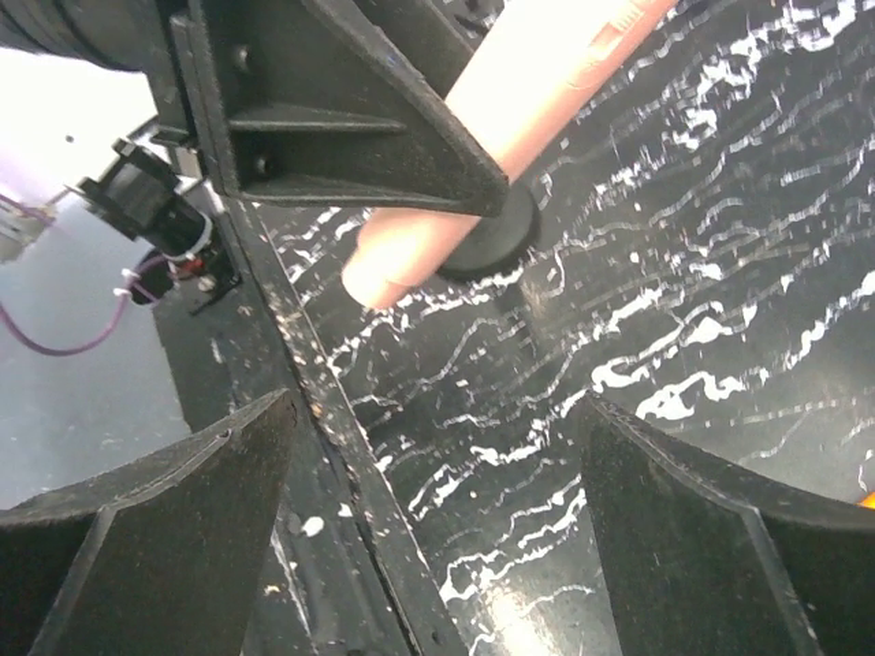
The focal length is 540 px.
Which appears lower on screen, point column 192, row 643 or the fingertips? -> point column 192, row 643
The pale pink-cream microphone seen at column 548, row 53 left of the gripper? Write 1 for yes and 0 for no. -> 0
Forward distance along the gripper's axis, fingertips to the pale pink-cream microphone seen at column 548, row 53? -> ~62 mm
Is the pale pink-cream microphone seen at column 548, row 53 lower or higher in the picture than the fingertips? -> higher
